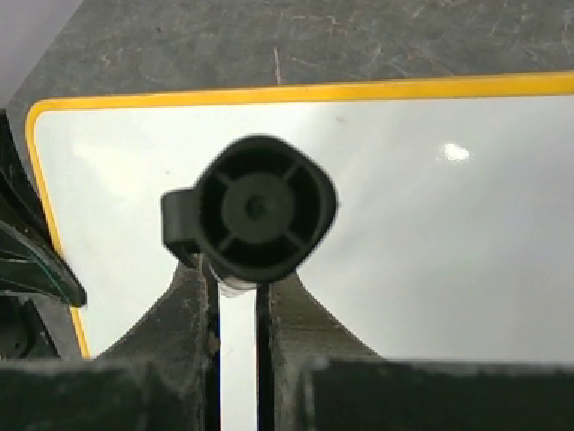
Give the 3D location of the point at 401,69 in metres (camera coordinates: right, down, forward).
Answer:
(0.084, -0.108, 0.431)

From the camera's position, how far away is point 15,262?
33.3 centimetres

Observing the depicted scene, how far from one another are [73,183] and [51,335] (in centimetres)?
27.4

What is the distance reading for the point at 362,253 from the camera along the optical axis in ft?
0.809

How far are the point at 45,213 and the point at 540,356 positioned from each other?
264 mm

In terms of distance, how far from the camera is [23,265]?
0.333 meters

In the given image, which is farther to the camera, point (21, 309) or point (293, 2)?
point (21, 309)

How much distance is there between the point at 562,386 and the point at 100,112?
11.08 inches

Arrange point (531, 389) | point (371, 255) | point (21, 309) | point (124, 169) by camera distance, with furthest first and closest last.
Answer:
point (21, 309) → point (124, 169) → point (371, 255) → point (531, 389)

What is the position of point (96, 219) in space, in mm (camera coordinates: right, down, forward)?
(-104, 2, 314)

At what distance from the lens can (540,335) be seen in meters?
0.213

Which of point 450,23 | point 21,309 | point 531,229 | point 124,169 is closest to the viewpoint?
point 531,229

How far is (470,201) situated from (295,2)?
358 millimetres

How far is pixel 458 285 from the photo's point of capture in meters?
0.227

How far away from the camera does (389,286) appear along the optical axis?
244 mm

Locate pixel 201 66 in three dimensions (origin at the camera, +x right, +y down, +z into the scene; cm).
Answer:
(-8.3, -14.3, 55.1)

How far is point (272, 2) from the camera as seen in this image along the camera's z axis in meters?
0.529

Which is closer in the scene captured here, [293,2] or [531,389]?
[531,389]

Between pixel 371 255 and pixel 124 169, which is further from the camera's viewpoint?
pixel 124 169

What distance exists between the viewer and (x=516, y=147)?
196mm

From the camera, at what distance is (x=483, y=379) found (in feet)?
0.118

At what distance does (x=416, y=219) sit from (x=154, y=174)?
0.422ft

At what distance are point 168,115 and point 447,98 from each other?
0.432 feet
